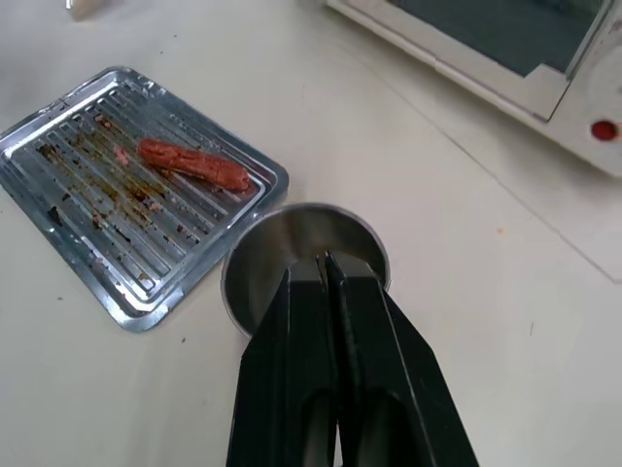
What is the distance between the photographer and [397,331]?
66mm

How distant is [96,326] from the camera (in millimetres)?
249

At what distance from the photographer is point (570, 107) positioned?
0.757 feet

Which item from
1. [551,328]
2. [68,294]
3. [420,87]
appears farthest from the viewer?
[420,87]

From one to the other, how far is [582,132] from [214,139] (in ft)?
0.84

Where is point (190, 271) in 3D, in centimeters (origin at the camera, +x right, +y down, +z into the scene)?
(-7.7, 2.6, 25.6)

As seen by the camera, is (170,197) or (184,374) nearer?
(184,374)

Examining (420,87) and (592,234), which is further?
(420,87)

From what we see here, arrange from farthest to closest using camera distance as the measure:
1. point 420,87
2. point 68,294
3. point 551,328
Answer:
point 420,87
point 68,294
point 551,328

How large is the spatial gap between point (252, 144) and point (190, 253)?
106mm

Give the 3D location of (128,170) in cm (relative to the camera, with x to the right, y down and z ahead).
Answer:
(-14.0, -5.0, 30.3)

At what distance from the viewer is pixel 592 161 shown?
0.24 meters

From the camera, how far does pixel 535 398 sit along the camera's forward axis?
0.638 ft

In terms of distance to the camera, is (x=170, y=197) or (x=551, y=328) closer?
(x=551, y=328)

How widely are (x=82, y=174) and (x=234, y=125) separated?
12.9 centimetres

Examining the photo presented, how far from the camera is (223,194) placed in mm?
280

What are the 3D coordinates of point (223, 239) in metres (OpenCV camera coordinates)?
(-0.056, 0.004, 0.264)

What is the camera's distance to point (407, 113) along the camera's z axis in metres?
0.32

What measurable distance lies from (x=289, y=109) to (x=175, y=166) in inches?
4.37

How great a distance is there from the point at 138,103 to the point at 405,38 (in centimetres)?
23.6

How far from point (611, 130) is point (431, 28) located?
145 mm

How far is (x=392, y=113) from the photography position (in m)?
0.32

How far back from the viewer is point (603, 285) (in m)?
0.23
